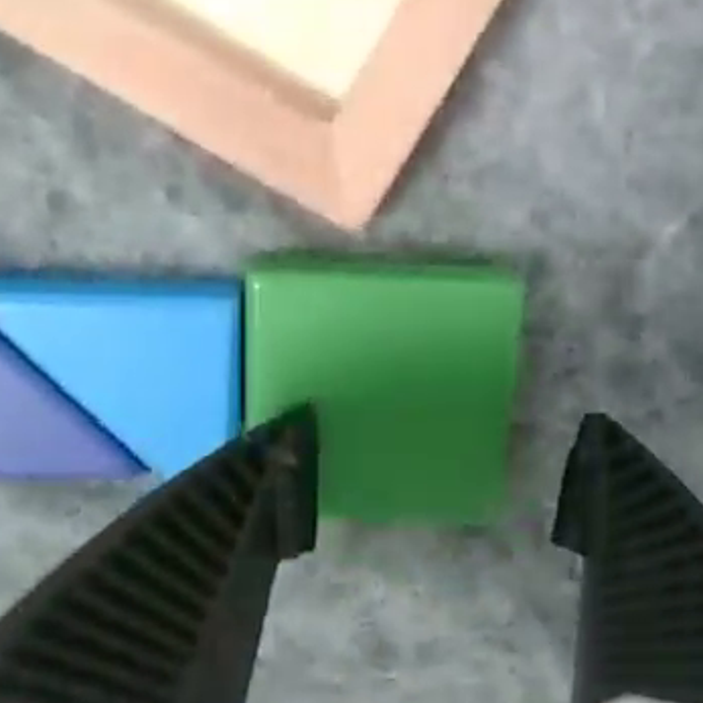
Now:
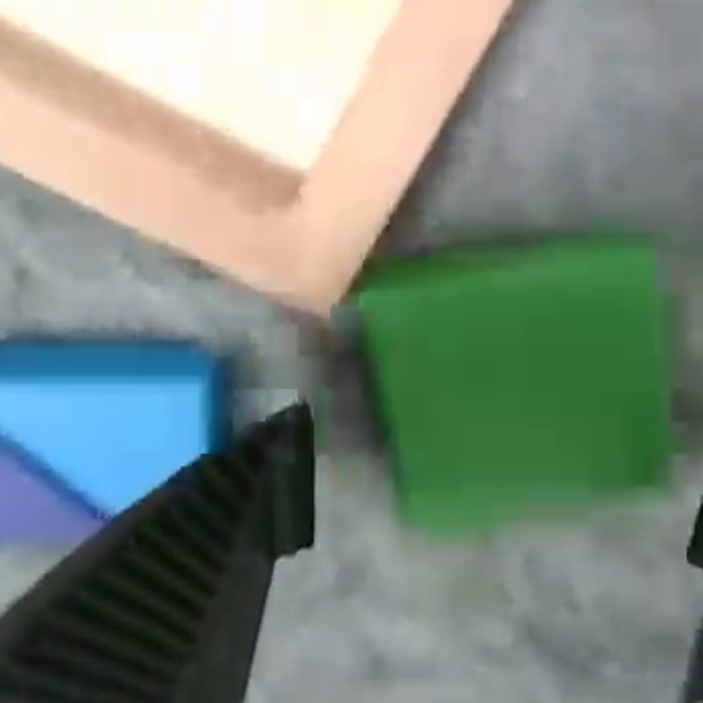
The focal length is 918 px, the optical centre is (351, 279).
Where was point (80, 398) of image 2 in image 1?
[111, 316]
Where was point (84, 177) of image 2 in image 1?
[142, 78]
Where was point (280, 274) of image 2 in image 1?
[323, 186]
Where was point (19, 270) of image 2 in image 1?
[56, 196]
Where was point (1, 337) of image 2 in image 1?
[34, 265]
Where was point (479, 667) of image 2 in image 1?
[487, 655]
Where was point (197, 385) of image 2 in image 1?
[230, 306]
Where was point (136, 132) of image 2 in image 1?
[195, 41]
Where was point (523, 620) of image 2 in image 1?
[534, 601]
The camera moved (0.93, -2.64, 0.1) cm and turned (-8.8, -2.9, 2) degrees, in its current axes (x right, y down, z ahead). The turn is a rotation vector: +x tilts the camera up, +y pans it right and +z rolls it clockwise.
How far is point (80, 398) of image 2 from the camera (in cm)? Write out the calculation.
In image 1: (111, 316)
Lens distortion: small
With the camera's turn undone = (111, 316) rotated by (8.8, 2.9, -2) degrees = (158, 182)
Shift in y = 182 - 398 = -216 px
Pixels from centre = 182 - 279 = -97 px
Depth = (focal length * move down - pixels from centre * move ahead) / shift = (918 * (-2.64) - (-97) * 0.1) / (-216) = (-2423.52 - (-9.7)) / (-216) = -2413.82 / (-216) = 11.2 cm
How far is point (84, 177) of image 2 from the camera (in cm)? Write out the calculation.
In image 1: (142, 78)
Lens distortion: small
With the camera's turn undone = (142, 78) rotated by (8.8, 2.9, -2) degrees = (172, -66)
Shift in y = -66 - 177 = -243 px
Pixels from centre = -66 - 279 = -345 px
Depth = (focal length * move down - pixels from centre * move ahead) / shift = (918 * (-2.64) - (-345) * 0.1) / (-243) = (-2423.52 - (-34.5)) / (-243) = -2389.02 / (-243) = 9.8 cm
